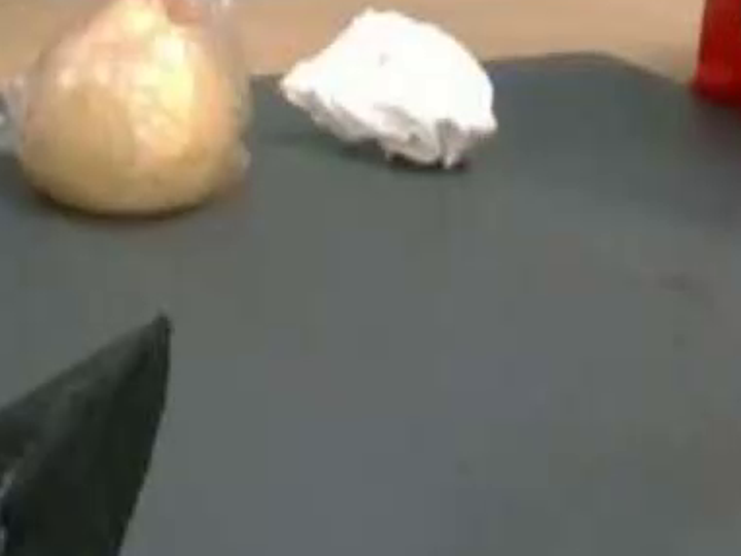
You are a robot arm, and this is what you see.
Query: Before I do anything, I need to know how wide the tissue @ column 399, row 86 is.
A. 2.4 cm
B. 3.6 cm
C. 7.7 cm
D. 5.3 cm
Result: C.
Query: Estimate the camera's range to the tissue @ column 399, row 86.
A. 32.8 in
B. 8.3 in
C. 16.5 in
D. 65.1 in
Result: C.
